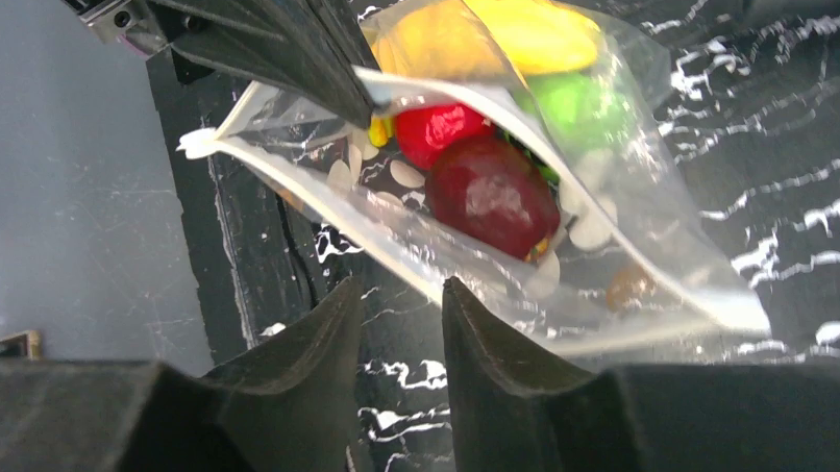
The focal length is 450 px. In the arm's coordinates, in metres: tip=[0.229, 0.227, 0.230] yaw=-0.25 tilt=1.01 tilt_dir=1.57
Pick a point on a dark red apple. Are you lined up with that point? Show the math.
Dark red apple: pixel (489, 196)
Spot straight below the gripper: (504, 273)
Offset right in the picture ≈ 0.008 m, ignoring height (the point only appears left of the landing spot because of the viewpoint)
Offset up in the picture ≈ 0.046 m
Picture right, in the arm's axes = (cos(yaw), sin(yaw)) = (cos(-0.25), sin(-0.25)) = (0.969, -0.247)
Picture up, in the arm's axes = (-sin(yaw), cos(yaw)) = (0.247, 0.969)
Move = offset right × picture right + offset up × picture up = 0.008 × (0.969, -0.247) + 0.046 × (0.247, 0.969) = (0.019, 0.043) m
New position = tip + move = (0.229, 0.227) + (0.019, 0.043) = (0.248, 0.270) m
Length of the move = √(0.019² + 0.043²) = 0.047 m
Lined up (within 0.02 m)? 0.047 ≥ 0.02, so no
